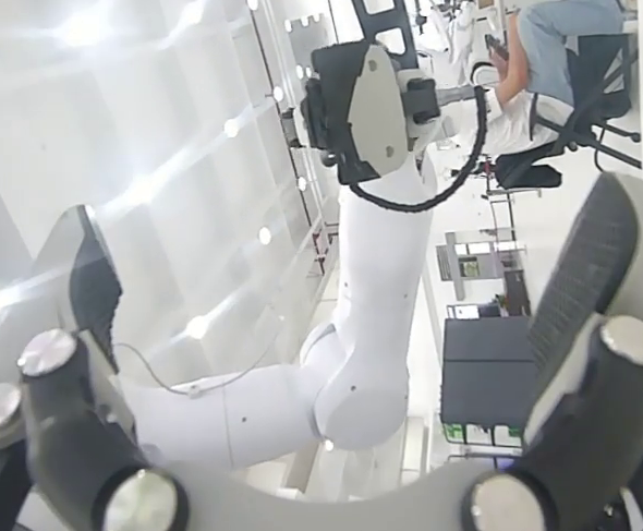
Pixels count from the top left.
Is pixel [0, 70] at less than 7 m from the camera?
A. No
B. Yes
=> B
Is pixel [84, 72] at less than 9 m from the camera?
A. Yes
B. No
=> A
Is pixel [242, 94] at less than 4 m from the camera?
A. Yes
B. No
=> B
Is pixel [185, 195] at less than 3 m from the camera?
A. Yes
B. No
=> B
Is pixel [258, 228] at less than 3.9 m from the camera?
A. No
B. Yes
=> A
